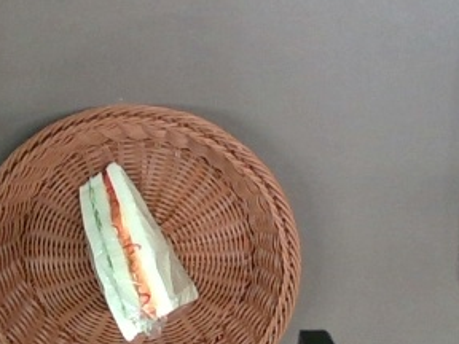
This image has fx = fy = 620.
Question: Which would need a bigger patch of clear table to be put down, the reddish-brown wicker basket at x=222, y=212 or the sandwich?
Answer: The reddish-brown wicker basket.

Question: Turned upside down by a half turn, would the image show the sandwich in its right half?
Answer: Yes.

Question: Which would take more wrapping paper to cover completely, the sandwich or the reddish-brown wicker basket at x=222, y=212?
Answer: The reddish-brown wicker basket.

